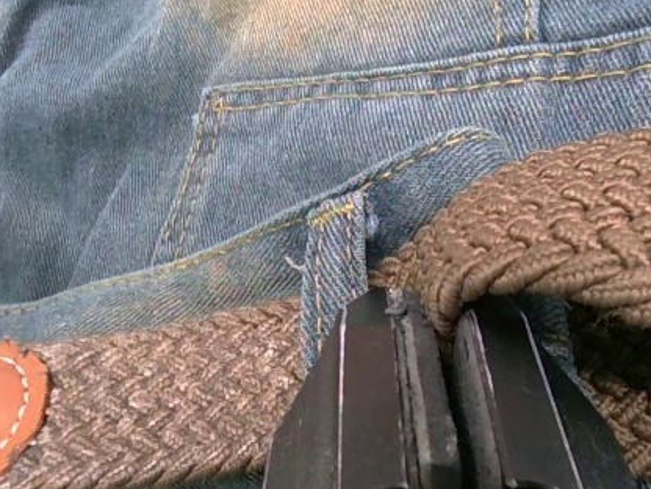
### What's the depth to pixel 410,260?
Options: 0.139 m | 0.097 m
0.097 m

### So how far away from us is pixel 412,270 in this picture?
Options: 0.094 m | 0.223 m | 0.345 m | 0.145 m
0.094 m

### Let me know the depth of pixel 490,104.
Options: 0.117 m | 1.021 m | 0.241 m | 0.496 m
0.117 m

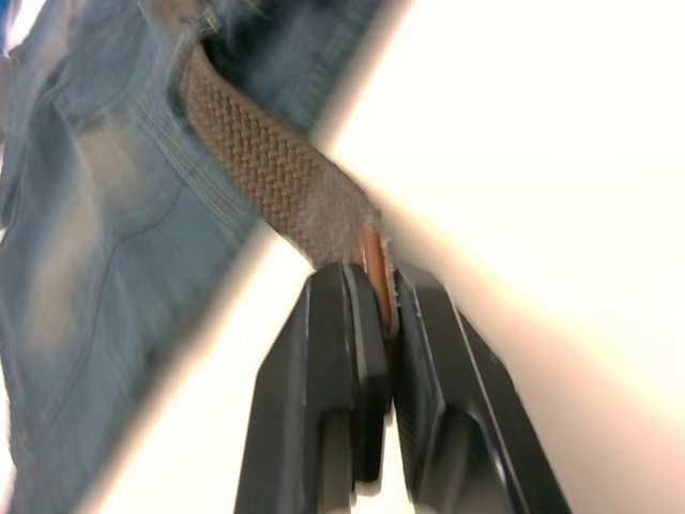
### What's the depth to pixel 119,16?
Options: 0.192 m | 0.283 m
0.283 m

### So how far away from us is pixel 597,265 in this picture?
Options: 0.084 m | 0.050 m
0.084 m

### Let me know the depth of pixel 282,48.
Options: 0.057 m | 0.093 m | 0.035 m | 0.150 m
0.150 m

